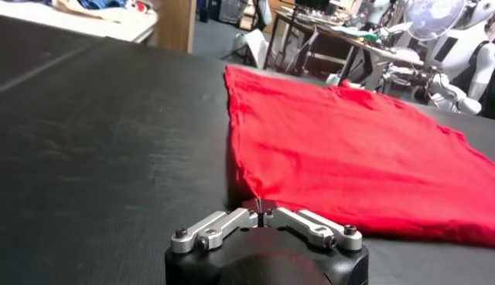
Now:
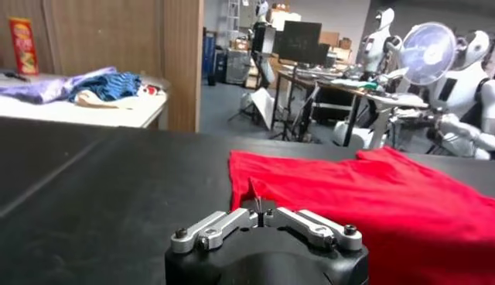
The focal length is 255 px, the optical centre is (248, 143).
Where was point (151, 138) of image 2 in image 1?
[142, 52]
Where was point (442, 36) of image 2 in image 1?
out of view
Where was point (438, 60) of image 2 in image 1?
[446, 14]
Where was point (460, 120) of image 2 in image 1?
[450, 82]
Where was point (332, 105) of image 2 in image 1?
[327, 57]
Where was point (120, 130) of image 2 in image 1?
[107, 40]
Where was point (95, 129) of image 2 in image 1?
[79, 36]
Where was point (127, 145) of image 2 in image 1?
[116, 55]
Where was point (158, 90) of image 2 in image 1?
[148, 9]
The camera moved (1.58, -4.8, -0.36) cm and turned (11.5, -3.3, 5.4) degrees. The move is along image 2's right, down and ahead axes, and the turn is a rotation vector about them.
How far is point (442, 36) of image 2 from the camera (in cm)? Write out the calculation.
In image 1: out of view, so can't triangulate
Depth ≈ 146.5 cm
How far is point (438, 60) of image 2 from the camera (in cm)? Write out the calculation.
In image 1: (446, 14)
Lens distortion: small
Without the rotation = (446, 14) rotated by (-11.5, 3.3, -5.4) degrees = (442, 52)
Disparity in y = 52 − 60 = -8 px, too small to triangulate
Depth ≈ 147.4 cm
